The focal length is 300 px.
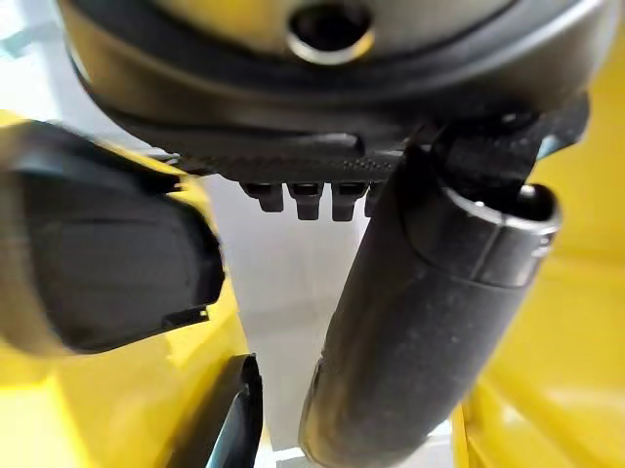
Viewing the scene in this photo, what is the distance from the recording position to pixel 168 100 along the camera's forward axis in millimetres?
50

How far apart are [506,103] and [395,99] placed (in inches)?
0.69

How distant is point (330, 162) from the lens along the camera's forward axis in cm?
6.9

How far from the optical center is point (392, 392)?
0.072 meters

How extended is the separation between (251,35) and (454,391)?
81mm

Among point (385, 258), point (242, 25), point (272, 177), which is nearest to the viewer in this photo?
point (242, 25)

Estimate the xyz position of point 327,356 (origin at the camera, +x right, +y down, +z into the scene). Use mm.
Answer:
(1, 30, 85)

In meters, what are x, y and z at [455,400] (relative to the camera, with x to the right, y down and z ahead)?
(0.032, 0.037, 0.073)

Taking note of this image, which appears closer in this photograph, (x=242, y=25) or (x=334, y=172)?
(x=242, y=25)

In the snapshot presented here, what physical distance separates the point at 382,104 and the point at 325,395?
0.255 ft

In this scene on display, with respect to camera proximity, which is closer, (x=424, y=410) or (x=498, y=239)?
(x=498, y=239)

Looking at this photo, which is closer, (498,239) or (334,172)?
(498,239)

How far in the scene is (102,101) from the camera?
0.054 m

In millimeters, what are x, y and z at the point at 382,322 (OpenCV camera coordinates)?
(13, 16, 66)

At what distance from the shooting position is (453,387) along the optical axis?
0.069m

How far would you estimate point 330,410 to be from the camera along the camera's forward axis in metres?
0.086

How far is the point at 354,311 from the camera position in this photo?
7.1cm

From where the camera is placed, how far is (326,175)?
3.26 inches

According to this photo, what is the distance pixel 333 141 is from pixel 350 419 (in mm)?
72

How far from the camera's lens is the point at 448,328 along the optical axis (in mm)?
61

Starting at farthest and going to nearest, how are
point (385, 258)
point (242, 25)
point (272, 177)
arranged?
point (272, 177) > point (385, 258) > point (242, 25)

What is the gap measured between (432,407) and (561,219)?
0.051m

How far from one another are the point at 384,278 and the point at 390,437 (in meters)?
0.048
